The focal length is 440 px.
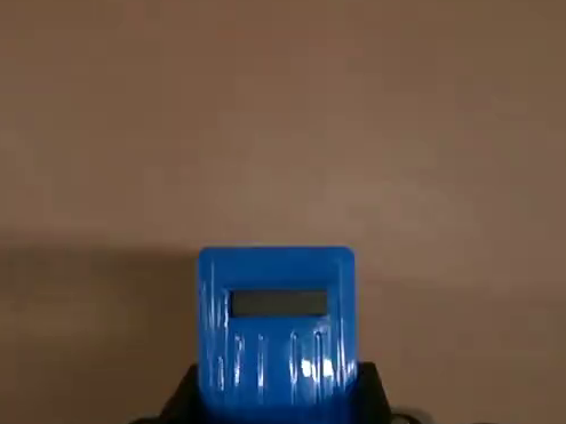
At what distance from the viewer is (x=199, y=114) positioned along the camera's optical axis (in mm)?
260

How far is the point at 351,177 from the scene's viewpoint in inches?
10.63

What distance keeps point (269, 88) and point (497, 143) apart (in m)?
0.154

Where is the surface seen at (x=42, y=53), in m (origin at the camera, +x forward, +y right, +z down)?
(0.250, -0.130, -0.086)

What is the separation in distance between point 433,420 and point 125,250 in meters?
0.211

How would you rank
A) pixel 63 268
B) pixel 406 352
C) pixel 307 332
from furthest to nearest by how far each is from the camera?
pixel 406 352, pixel 63 268, pixel 307 332

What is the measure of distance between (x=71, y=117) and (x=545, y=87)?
30.0 centimetres

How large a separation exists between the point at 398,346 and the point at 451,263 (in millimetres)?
62

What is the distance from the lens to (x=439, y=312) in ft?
0.888

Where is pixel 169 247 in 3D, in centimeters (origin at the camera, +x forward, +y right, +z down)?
(25.4, -6.4, 2.0)

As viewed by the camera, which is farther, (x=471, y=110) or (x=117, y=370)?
(x=471, y=110)

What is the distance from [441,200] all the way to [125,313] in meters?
0.201

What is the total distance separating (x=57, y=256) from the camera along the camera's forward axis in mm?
246

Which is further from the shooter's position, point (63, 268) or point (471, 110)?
point (471, 110)

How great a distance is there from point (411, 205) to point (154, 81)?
16.9 cm

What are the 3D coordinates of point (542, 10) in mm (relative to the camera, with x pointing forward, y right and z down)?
(295, 178, -138)

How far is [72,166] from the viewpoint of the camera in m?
0.249

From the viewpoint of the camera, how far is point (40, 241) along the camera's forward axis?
0.245 m

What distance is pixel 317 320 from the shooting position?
0.130m

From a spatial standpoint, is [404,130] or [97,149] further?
[404,130]

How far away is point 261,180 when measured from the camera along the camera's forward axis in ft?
0.862

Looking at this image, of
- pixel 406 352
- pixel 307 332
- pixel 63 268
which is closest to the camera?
pixel 307 332

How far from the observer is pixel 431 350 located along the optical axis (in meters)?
0.268
